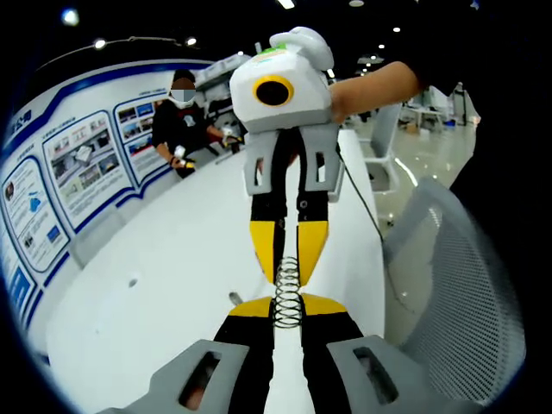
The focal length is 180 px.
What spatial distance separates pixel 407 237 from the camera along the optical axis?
272 millimetres

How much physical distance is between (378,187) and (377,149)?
24.9 cm

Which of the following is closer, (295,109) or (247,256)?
(295,109)

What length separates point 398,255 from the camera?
0.29 meters

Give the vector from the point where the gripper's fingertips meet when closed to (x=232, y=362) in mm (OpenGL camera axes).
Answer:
(-20, 6, 70)

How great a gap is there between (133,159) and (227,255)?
2.22 m

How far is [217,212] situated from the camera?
0.61 m

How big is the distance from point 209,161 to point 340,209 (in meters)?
1.34

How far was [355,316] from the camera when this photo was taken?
8.87 inches

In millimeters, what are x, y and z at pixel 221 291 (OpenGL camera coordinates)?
(-117, -158, -321)

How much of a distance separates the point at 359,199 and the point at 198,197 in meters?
0.67

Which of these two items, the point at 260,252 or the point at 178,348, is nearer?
the point at 260,252

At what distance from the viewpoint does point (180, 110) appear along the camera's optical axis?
3.673ft

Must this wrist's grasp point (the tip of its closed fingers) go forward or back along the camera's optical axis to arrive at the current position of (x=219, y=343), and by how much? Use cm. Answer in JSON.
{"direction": "back", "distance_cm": 6.1}

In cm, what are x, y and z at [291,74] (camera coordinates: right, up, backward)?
(0.7, 8.7, -9.3)

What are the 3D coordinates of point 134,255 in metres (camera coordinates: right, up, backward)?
(-0.530, -0.161, -0.489)

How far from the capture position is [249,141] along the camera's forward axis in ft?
0.51

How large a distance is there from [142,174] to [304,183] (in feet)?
8.10

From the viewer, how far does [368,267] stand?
29.2cm

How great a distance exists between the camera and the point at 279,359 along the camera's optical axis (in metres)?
0.19

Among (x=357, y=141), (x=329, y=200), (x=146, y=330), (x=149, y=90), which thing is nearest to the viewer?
(x=329, y=200)

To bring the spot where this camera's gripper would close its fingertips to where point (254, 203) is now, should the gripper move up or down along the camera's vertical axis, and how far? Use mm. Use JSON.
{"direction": "up", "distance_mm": 64}

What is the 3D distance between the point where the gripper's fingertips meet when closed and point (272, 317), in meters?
0.04

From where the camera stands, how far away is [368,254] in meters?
0.32

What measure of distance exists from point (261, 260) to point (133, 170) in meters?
2.42

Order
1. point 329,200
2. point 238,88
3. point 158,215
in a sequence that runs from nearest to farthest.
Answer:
point 238,88
point 329,200
point 158,215

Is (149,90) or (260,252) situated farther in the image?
(149,90)
